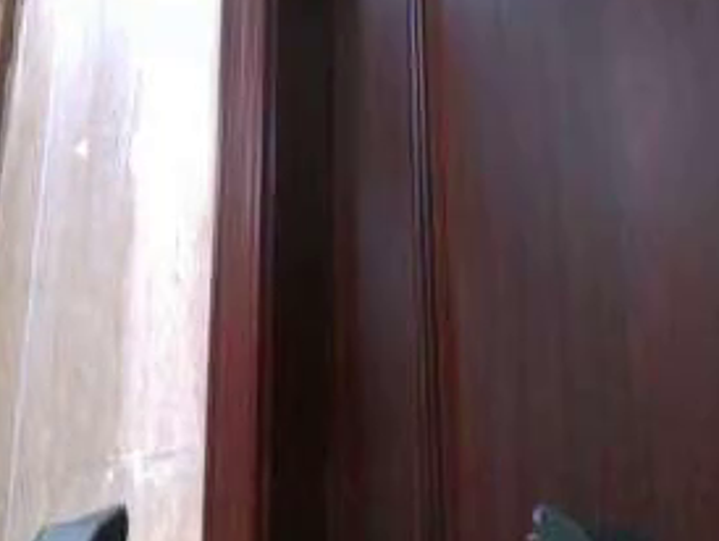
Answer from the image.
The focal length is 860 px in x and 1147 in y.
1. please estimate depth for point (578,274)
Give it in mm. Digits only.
791
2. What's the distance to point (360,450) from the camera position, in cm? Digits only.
88.3
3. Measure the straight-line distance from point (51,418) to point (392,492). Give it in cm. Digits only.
45.8
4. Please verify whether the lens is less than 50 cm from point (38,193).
No.
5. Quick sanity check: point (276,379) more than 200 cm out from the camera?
No.
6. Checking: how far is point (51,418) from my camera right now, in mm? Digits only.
1038
